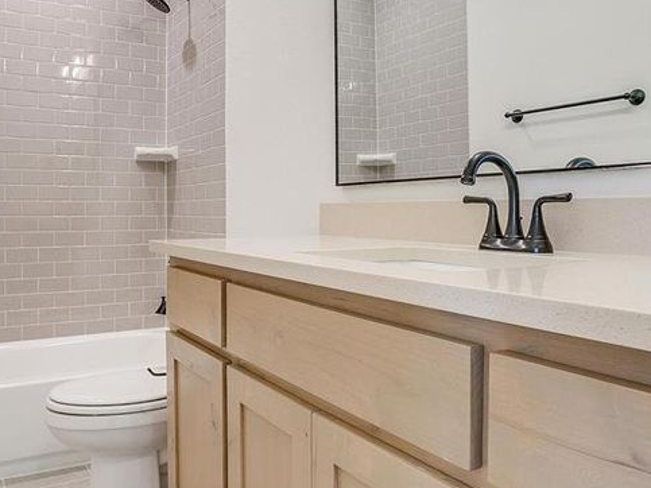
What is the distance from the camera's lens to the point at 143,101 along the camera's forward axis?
3.02 metres

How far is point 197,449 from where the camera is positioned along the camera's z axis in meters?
1.40

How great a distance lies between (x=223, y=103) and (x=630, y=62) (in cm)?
173

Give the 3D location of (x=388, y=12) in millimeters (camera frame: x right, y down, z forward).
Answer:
(179, -675, 1659)

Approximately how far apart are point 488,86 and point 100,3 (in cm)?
234

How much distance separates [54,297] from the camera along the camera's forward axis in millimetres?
2829

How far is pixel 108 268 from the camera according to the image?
297 cm

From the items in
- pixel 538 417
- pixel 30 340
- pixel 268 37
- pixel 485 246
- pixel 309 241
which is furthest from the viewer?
pixel 30 340

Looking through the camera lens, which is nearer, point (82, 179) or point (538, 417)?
point (538, 417)

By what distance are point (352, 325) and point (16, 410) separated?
195 centimetres

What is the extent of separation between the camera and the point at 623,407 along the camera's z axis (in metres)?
0.55

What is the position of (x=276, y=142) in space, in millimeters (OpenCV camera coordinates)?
(-186, -379, 2094)

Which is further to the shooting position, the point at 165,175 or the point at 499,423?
the point at 165,175

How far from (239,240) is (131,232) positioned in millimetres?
1573

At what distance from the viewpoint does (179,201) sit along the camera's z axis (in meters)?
2.97

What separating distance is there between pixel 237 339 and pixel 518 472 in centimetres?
67

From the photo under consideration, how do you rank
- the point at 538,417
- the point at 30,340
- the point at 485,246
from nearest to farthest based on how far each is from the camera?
the point at 538,417
the point at 485,246
the point at 30,340

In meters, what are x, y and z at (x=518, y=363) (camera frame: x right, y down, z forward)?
(0.20, 0.12, 0.64)

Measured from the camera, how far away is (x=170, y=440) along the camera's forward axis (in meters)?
1.57

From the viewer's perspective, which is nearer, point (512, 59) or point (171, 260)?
point (512, 59)

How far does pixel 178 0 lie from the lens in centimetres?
291

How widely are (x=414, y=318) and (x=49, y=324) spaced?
101 inches

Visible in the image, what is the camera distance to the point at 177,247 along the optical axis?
4.74ft
